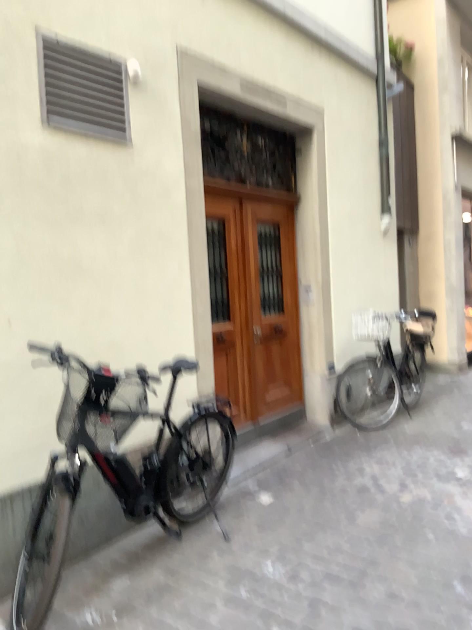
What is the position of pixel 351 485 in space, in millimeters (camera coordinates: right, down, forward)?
(817, 1223, 3787)

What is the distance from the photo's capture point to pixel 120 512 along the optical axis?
119 inches

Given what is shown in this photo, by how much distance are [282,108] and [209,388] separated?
250 centimetres

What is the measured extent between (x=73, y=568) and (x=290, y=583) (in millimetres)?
1117

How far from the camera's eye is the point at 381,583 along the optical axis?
2.58 metres

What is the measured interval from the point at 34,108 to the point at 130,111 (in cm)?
67

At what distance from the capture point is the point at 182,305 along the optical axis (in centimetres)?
353

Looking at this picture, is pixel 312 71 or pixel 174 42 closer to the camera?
pixel 174 42

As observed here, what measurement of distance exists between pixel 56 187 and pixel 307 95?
290cm

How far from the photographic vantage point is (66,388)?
279 centimetres

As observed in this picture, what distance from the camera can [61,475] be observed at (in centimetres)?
225

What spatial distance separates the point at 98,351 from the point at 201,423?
3.26 feet

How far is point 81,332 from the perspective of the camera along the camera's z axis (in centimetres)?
292

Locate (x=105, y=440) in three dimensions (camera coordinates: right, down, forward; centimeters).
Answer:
(-74, 71, 298)

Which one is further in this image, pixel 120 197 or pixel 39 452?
pixel 120 197

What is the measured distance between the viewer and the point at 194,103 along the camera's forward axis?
372cm

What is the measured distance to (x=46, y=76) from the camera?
2.77 meters

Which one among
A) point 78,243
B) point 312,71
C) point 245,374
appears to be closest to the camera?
point 78,243

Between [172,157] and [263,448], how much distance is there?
99.0 inches

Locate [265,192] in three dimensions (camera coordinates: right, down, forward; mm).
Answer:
(257, -1088, 4773)

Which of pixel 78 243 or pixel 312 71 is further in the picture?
pixel 312 71

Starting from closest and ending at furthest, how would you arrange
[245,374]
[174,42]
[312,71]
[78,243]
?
[78,243], [174,42], [245,374], [312,71]

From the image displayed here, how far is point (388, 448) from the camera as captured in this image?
4559mm
